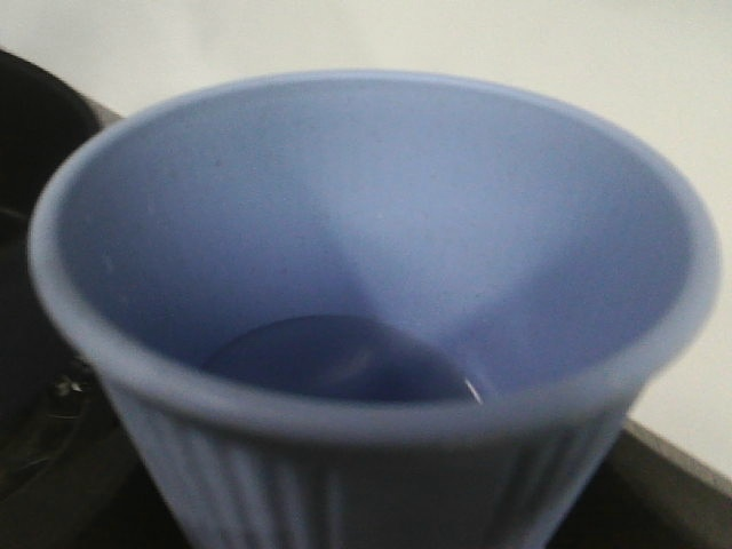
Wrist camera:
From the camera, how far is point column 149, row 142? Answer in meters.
It's 0.098 m away.
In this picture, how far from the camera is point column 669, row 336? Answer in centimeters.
6.9 cm.
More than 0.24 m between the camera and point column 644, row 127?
yep
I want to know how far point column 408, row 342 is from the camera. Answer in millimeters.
It's roughly 144 mm from the lens.
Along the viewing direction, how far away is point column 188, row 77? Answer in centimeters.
Maybe 46.5 cm.
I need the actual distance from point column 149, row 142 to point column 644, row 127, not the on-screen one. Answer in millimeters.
It's about 309 mm.
